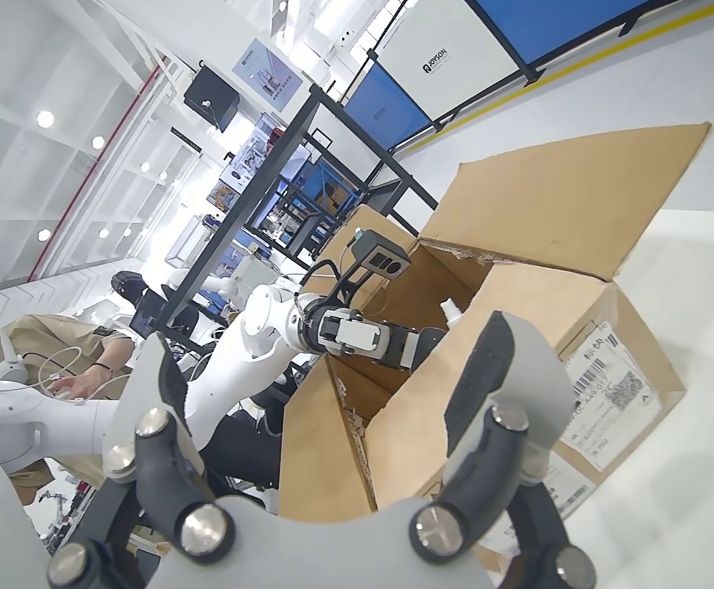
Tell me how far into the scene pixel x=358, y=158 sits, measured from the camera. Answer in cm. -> 407.8 centimetres.
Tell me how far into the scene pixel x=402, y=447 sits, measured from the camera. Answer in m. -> 0.262 metres.
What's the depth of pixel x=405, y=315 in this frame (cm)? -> 50.8 centimetres.
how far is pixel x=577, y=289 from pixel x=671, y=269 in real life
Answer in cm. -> 21.1 centimetres.
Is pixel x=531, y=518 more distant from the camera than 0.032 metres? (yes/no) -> Yes.
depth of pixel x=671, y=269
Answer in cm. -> 32.5 centimetres.
